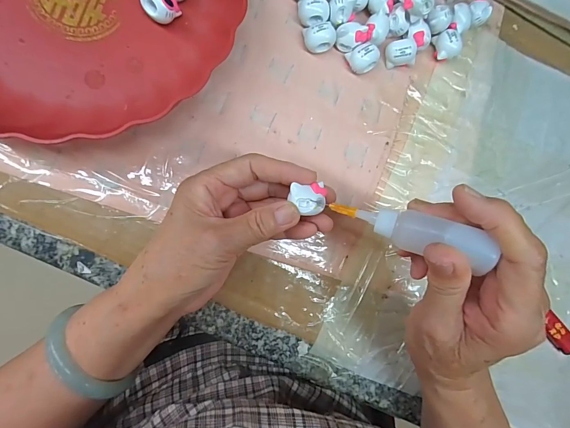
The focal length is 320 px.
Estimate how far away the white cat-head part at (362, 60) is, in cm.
27.5
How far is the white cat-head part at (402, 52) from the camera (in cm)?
28.4
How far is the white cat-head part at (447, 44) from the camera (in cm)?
29.2
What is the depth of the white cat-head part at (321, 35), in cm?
26.9
